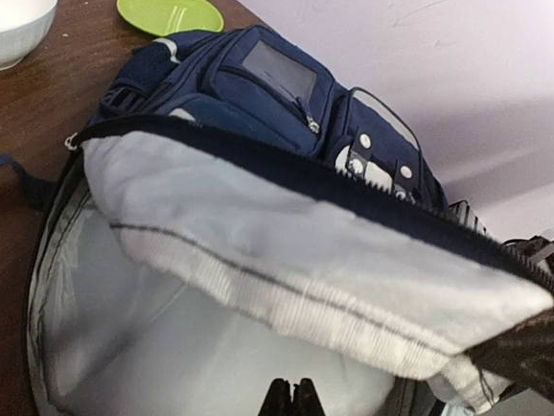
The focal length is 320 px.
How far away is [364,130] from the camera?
323mm

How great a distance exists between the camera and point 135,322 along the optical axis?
186mm

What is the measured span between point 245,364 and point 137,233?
163mm

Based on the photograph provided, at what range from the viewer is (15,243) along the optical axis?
17.8cm

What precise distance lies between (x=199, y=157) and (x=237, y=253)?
36mm

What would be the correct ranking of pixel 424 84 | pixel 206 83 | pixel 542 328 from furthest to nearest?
pixel 424 84 → pixel 206 83 → pixel 542 328

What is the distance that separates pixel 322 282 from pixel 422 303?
22 millimetres

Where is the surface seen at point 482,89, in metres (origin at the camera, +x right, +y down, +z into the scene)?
(0.330, -0.197, 0.427)

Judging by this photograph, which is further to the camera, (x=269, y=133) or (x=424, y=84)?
(x=424, y=84)

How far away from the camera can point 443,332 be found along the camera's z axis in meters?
0.061

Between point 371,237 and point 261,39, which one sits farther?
point 261,39

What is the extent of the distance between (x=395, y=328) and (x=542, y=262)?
1.097 feet

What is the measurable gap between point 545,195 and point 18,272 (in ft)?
2.371

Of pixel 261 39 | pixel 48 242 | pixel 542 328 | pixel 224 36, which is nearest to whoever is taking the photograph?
pixel 542 328

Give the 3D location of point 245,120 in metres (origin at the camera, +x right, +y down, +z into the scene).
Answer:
(-0.024, -0.067, 0.238)

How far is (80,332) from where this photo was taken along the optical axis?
0.549 feet

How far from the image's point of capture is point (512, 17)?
0.338 meters

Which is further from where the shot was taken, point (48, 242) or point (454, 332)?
point (48, 242)

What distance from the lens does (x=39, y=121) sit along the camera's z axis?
228mm

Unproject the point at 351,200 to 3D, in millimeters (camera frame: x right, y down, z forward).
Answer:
(18, -2, 75)

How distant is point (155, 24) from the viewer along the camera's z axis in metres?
0.351

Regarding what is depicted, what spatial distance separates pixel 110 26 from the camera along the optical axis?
325 mm

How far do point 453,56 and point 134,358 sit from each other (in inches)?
22.17
